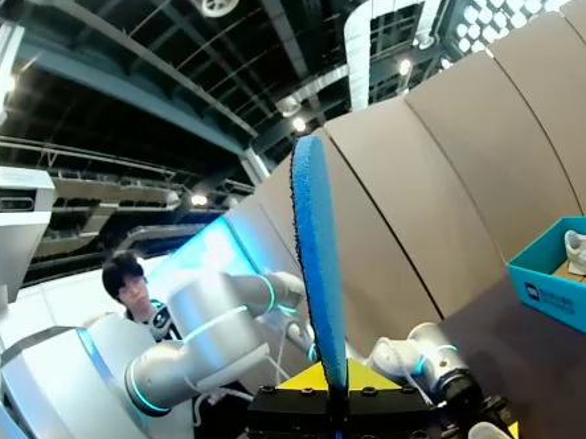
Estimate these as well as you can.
camera depth of the spot at (527, 64) ... 1.19 m.
camera depth of the spot at (269, 29) ... 3.86 m.
camera depth of the spot at (545, 184) ... 1.36 m.
camera depth of the spot at (541, 160) ... 1.35 m.
camera depth of the spot at (396, 70) ... 5.25 m.
camera depth of the spot at (491, 159) ... 1.57 m.
